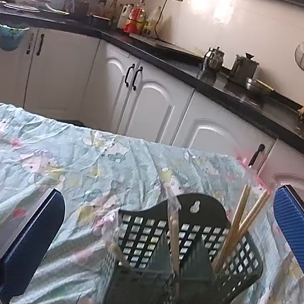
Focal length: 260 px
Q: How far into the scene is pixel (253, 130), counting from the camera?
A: about 81.5 centimeters
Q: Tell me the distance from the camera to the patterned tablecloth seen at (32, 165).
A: about 46.3 centimeters
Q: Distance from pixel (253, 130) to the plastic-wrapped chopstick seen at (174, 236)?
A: about 69.5 centimeters
